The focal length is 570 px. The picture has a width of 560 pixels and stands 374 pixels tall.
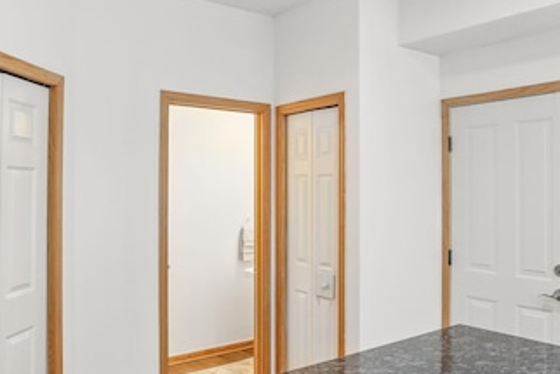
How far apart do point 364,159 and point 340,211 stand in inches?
13.8

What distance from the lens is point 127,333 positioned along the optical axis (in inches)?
129

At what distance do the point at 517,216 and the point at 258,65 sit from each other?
1.91m

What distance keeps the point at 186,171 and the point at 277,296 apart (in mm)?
1532

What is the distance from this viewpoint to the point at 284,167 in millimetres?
3856

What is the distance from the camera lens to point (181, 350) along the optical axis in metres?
4.82

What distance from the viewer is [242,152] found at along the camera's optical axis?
17.0 ft

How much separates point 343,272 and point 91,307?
1.43 m

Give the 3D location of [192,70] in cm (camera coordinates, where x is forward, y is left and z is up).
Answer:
(355, 54, 72)

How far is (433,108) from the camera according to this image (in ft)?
11.9

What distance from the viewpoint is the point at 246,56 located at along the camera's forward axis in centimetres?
378

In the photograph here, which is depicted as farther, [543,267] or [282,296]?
[282,296]

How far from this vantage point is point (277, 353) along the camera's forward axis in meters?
3.89

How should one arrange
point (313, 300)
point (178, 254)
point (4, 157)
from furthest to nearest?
point (178, 254)
point (313, 300)
point (4, 157)

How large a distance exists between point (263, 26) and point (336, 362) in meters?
2.65

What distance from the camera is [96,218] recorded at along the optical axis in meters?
3.16

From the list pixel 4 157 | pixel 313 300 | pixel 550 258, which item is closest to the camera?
pixel 4 157

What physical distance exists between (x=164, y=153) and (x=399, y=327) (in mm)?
1762

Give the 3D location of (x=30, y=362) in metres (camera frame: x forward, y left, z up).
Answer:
(2.78, 1.20, -0.85)

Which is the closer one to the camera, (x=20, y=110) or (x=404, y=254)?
(x=20, y=110)

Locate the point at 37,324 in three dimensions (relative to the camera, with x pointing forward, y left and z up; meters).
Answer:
(2.83, 1.19, -0.68)

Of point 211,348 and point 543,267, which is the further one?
point 211,348

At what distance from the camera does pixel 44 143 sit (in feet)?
9.51
